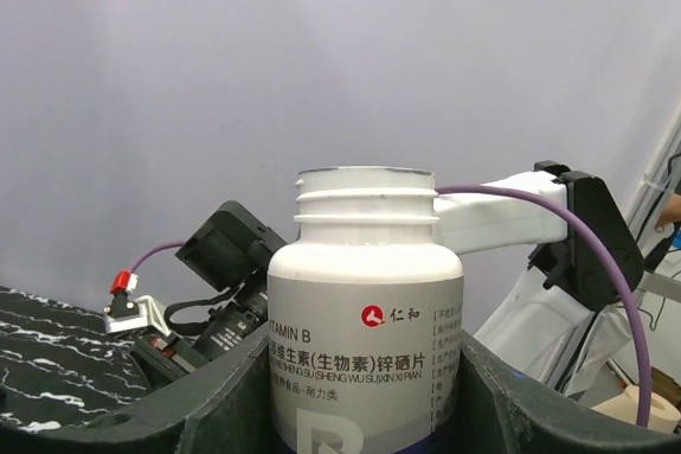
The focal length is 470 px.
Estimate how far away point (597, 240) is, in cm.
38.3
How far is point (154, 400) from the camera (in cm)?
8.6
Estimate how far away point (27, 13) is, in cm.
64.3
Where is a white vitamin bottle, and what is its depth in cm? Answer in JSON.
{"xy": [367, 295], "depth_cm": 9.9}
